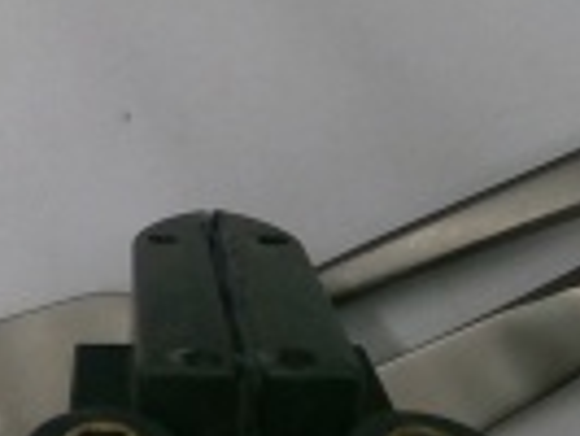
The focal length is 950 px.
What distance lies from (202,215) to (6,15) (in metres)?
0.043

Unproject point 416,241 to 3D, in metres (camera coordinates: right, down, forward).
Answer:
(0.015, 0.003, 0.119)

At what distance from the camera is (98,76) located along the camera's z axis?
0.129 metres

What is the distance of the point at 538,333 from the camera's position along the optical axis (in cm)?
11.6

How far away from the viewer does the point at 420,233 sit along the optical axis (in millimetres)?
120

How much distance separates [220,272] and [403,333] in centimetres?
3.6

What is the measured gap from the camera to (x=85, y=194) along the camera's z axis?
12.3 cm

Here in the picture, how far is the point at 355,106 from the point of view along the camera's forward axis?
130mm

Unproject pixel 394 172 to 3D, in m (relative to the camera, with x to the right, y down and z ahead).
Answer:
(0.013, -0.006, 0.127)

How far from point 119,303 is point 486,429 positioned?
0.045m

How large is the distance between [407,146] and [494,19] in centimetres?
2.3

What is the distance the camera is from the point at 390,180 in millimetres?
127

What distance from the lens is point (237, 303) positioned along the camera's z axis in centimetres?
8.4

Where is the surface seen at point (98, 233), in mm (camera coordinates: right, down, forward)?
(-25, 2, 121)

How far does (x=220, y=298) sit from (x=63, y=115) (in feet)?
0.176

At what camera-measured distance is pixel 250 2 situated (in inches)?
5.33

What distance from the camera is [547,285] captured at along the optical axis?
0.119 metres

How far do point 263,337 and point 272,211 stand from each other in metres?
0.047
